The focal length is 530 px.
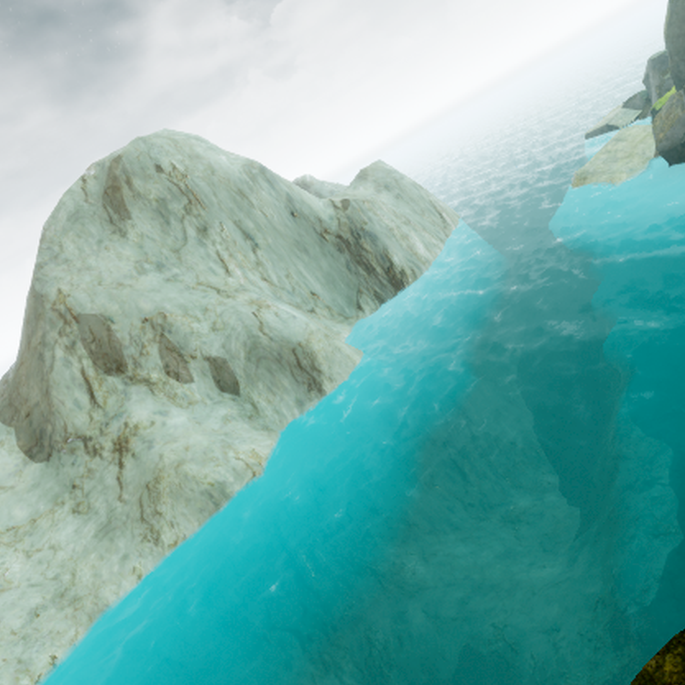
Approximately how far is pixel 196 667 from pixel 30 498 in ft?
29.1

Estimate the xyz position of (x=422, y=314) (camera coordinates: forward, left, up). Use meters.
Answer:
(28.58, -4.54, 1.62)

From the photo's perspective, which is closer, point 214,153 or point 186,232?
point 186,232

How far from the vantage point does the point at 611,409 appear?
62.1 feet

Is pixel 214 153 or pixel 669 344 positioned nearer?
pixel 669 344

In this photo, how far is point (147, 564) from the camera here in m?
17.6

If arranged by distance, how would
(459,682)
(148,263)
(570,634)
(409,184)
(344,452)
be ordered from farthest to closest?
(409,184)
(148,263)
(344,452)
(459,682)
(570,634)

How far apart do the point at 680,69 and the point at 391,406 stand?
2199 centimetres

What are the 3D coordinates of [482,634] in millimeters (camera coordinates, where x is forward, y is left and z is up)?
(15252, -4064, -8281)

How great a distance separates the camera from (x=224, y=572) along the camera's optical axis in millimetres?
17637

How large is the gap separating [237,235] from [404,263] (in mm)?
9122

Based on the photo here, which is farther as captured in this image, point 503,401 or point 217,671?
point 503,401

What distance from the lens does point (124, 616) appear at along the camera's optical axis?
55.2 feet

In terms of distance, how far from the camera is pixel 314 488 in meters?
19.1

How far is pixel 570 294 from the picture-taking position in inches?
1492

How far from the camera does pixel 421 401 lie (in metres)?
23.6

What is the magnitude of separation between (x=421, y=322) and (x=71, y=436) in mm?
16719

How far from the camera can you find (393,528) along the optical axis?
19082mm

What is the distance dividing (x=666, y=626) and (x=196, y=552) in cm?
1329

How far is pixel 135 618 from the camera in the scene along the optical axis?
1682cm

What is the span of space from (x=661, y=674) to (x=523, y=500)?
2057 cm

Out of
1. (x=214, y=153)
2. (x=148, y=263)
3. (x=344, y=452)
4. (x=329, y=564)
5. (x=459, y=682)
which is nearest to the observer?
(x=459, y=682)

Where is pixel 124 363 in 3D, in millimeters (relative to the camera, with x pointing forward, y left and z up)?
(22270, 8592, -744)
